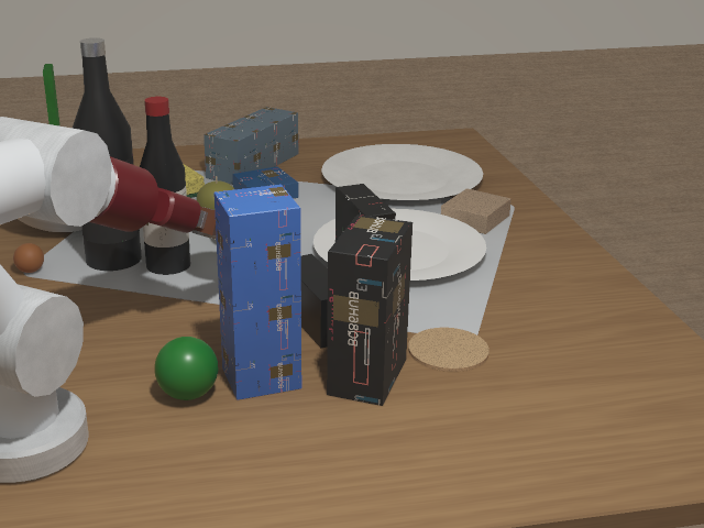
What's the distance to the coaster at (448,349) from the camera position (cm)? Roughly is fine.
The depth is 112 centimeters.

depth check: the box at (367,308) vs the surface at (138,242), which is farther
That would be the surface at (138,242).

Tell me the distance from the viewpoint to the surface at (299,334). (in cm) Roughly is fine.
Roughly 102 centimeters from the viewpoint.

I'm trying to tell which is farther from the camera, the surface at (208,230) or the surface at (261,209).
The surface at (208,230) is farther.

